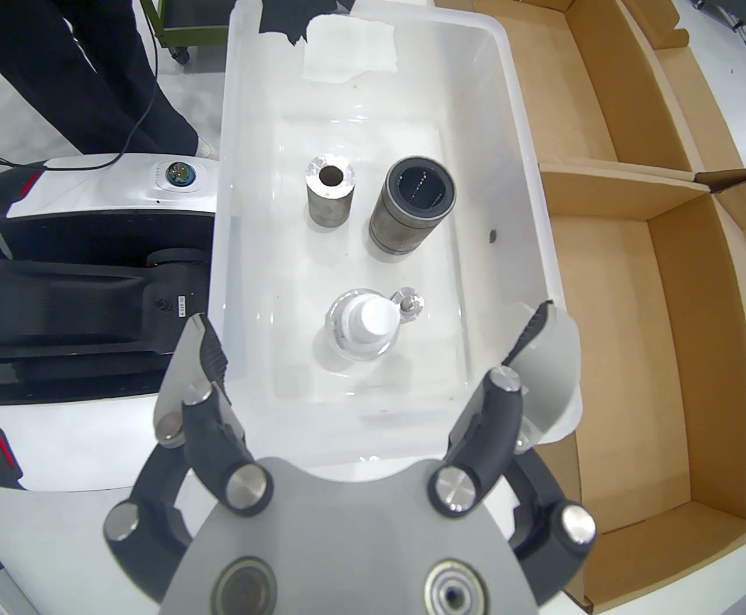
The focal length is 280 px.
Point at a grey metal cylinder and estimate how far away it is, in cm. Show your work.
Location: (330, 173)
Edges: (330, 154), (330, 227)
Size in the image = 227 - 154 = 73 px
True size ≈ 5.9 cm
Depth = focal length × true size / size in the image = 280 × 5.9 / 73 = 22.6 cm
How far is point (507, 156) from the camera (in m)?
0.190
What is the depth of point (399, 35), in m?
0.203
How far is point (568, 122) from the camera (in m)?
0.309
